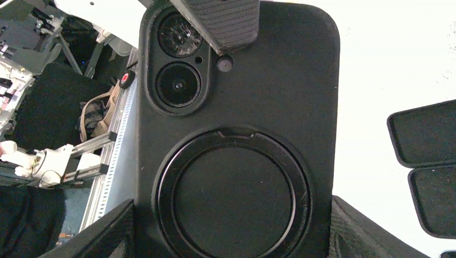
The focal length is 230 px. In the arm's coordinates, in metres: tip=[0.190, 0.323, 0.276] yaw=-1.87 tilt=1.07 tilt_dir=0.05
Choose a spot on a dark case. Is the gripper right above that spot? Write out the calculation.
Dark case: at (421, 126)
Going straight down, the gripper lands at: (233, 213)
Gap right in the image ≈ 0.116 m
Gap up in the image ≈ 0.132 m
Image right, in the arm's axes = (cos(yaw), sin(yaw)) = (cos(-1.87), sin(-1.87)) = (-0.295, -0.956)
Image up, in the arm's axes = (-sin(yaw), cos(yaw)) = (0.956, -0.295)
Move = gap right × image right + gap up × image up = 0.116 × (-0.295, -0.956) + 0.132 × (0.956, -0.295) = (0.092, -0.150) m
New position = tip + move = (0.190, 0.323) + (0.092, -0.150) = (0.282, 0.173) m
Distance to move = √(0.092² + (-0.150)²) = 0.176 m
Lined up (within 0.02 m)? 0.176 ≥ 0.02, so no
